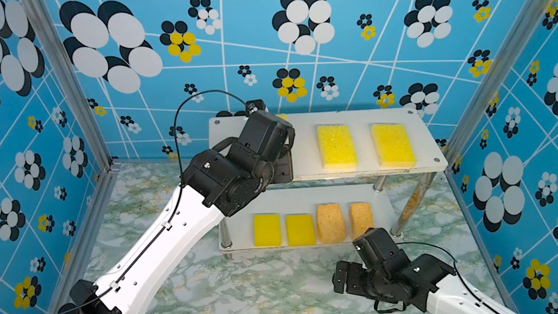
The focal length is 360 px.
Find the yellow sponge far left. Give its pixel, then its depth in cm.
(266, 227), 97.2 cm
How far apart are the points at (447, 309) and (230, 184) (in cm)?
37.3
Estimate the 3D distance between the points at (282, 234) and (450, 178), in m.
0.681
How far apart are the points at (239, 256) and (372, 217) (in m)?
0.381
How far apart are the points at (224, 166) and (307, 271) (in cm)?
58.9
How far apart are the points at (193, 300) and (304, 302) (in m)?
0.287
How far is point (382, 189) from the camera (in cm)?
106.2
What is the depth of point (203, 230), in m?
0.472
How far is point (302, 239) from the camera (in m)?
0.951
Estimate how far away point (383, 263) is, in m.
0.619
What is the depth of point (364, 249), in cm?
65.1
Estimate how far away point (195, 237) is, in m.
0.471
